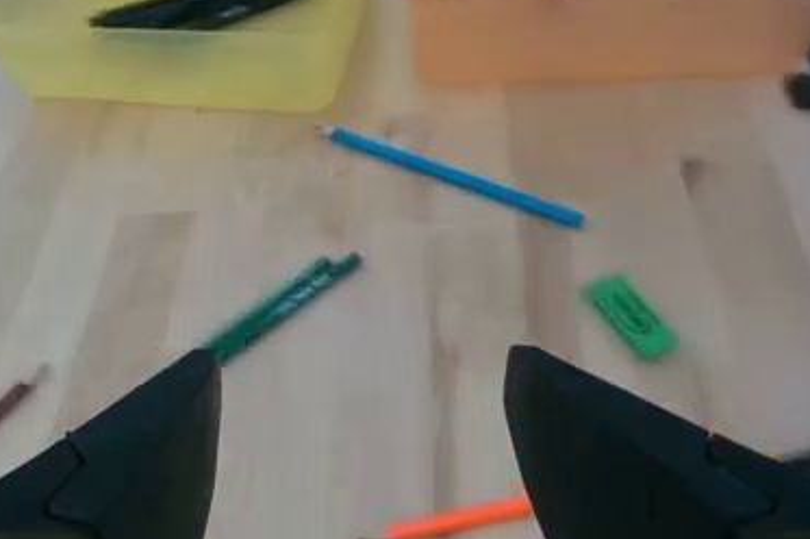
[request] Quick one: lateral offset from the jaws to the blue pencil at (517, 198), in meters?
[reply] 0.109 meters to the right.
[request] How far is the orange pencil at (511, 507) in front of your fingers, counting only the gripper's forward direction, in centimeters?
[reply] 14.7 centimeters.
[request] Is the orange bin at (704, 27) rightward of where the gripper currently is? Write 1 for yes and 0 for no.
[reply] 1
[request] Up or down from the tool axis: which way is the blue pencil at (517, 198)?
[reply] Down.
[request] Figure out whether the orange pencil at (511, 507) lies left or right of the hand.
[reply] Right.
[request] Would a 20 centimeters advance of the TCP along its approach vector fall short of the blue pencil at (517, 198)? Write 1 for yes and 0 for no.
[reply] 1
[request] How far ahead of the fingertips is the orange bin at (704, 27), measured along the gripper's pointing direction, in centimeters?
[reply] 33.4 centimeters.
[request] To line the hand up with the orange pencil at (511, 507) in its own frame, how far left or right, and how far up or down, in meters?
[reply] 0.077 meters to the right, 0.143 meters down.
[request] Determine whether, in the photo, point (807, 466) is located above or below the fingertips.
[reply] Below.
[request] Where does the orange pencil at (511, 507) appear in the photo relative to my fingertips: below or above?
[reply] Below.
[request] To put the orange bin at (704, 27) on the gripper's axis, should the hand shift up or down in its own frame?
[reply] Up.
